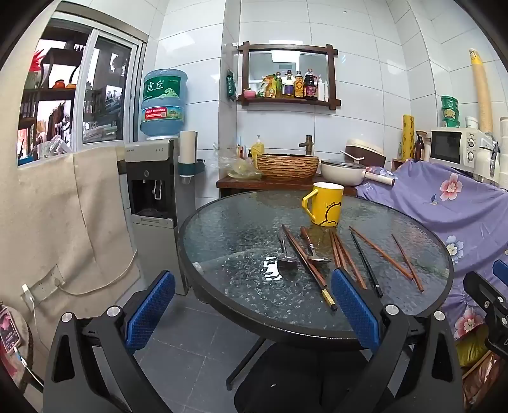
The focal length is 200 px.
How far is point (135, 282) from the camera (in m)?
1.05
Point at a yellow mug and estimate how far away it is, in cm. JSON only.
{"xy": [327, 194], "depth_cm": 47.2}
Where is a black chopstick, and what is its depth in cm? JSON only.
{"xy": [364, 258], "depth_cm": 34.0}
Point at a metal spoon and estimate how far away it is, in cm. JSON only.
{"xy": [286, 258], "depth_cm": 35.4}
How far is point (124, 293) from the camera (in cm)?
92.8
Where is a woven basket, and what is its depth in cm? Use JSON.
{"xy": [276, 165], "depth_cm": 105.6}
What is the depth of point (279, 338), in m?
0.20
